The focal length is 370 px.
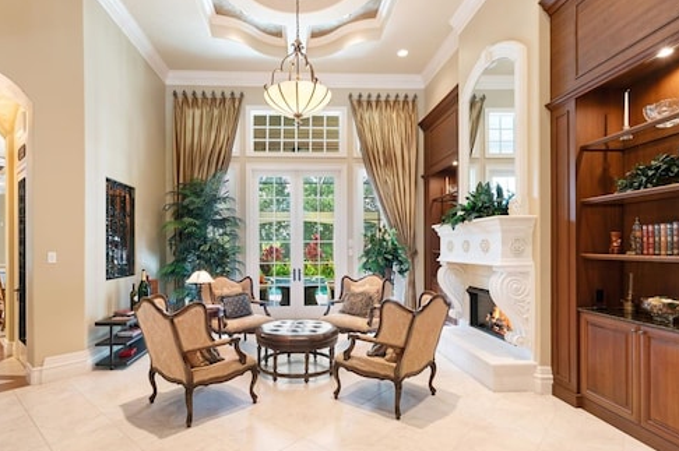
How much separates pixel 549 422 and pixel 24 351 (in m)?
5.61

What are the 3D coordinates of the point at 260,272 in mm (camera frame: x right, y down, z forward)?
(-1447, 868, 6618)

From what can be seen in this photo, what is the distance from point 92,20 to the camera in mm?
4198

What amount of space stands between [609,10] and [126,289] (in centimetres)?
589

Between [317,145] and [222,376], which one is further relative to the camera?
[317,145]

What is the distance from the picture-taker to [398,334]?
3.38m

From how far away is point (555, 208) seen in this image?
147 inches

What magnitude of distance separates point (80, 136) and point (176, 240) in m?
2.52

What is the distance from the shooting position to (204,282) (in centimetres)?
478

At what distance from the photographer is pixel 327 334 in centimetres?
388

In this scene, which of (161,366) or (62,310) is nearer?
(161,366)

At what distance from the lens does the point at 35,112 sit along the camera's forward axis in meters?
3.65

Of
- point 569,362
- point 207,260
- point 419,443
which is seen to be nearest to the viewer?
point 419,443

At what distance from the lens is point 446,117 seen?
6.00 metres

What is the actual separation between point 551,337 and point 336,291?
3.64 meters

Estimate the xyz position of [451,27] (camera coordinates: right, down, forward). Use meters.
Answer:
(1.51, -2.72, 5.48)

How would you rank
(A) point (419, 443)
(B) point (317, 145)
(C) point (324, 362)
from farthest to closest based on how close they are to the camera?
(B) point (317, 145), (C) point (324, 362), (A) point (419, 443)

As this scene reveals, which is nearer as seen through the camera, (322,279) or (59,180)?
(59,180)

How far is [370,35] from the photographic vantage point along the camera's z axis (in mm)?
5694

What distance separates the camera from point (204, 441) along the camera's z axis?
8.44ft

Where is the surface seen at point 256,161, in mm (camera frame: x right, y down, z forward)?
(-1523, -1141, 6697)

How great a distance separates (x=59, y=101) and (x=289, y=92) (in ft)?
8.04

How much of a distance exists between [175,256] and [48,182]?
2.59 m
